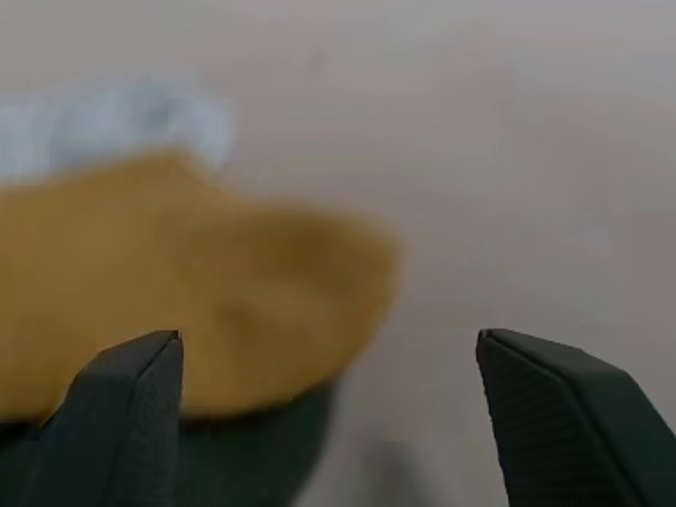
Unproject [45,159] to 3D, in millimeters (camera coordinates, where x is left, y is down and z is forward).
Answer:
(90, -29, 209)

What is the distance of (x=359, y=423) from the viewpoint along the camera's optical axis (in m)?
0.135

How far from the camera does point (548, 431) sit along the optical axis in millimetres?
82

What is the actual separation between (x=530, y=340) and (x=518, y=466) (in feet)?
0.060

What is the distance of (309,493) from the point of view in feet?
0.413

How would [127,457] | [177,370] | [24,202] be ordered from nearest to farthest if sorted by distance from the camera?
[127,457], [177,370], [24,202]

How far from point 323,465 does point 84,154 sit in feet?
0.432

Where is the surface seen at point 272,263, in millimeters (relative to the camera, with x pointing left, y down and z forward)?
(15, 2, 153)

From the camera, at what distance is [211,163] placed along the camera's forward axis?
0.212 metres

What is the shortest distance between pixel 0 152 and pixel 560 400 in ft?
0.631

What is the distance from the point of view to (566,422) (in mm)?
77

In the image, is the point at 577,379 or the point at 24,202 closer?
the point at 577,379

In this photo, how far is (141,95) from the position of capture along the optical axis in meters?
0.237

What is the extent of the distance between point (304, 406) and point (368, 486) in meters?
0.020

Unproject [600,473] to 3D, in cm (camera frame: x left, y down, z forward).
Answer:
(-2.6, 2.2, 6.9)

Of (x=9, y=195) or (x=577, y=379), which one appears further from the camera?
(x=9, y=195)

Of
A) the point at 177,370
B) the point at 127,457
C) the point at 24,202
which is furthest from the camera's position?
the point at 24,202

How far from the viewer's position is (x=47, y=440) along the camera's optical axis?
0.067 meters

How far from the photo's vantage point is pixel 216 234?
0.533 feet

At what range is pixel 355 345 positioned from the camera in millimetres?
138

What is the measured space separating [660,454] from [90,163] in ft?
0.592

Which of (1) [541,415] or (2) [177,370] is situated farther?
(2) [177,370]
